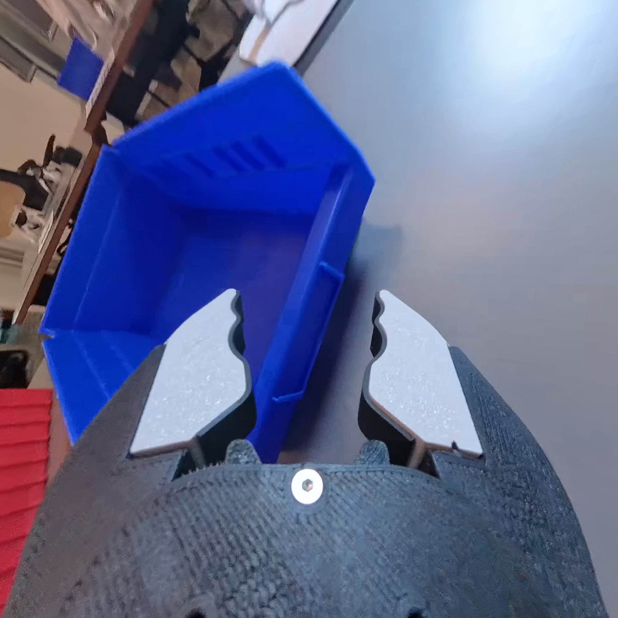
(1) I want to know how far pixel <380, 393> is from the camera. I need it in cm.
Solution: 7.3 cm
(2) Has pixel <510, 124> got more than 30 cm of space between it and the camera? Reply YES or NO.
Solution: NO
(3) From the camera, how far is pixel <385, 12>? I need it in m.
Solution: 0.218 m
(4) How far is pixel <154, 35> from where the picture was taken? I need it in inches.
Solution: 43.9 in
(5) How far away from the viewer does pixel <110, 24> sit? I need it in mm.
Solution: 1197 mm
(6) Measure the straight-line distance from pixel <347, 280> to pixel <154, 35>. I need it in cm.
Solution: 163.6 cm
